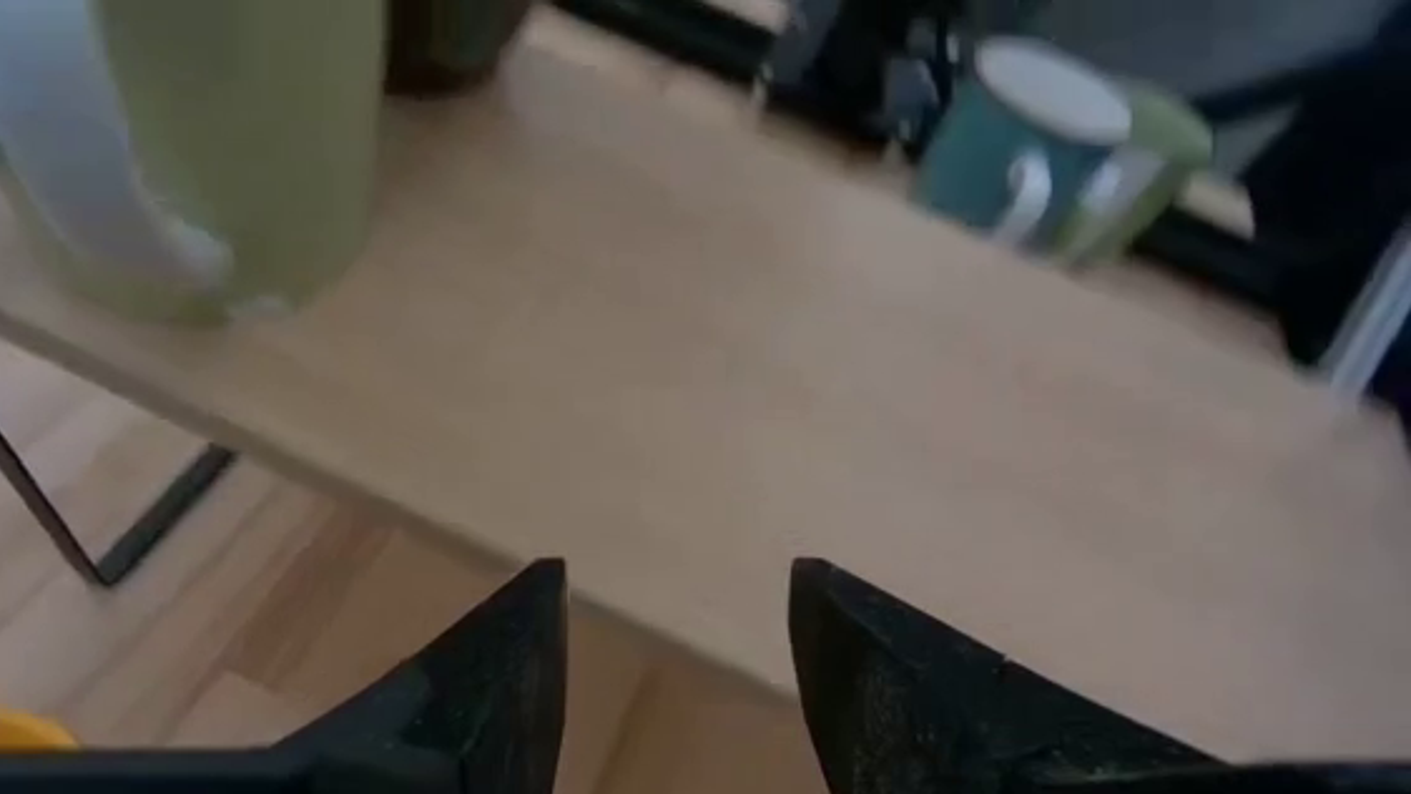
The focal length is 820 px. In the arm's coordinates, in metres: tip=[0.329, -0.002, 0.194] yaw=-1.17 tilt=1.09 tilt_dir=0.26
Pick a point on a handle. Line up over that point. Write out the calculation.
Handle: pixel (33, 59)
Spot straight below the gripper: (589, 764)
Gap right in the picture: about -0.093 m
Gap up in the picture: about 0.043 m
Picture right, in the arm's axes = (cos(yaw), sin(yaw)) = (cos(-1.17), sin(-1.17)) = (0.390, -0.921)
Picture up, in the arm's axes = (-sin(yaw), cos(yaw)) = (0.921, 0.390)
Move = gap right * picture right + gap up * picture up = -0.093 * (0.390, -0.921) + 0.043 * (0.921, 0.390) = (0.003, 0.102) m
Goal = tip + move = (0.329, -0.002) + (0.003, 0.102) = (0.332, 0.100) m
Length of the move = sqrt(0.003^2 + 0.102^2) = 0.102 m
Lined up before moving (within 0.02 m)? 0.102 >= 0.02, so no
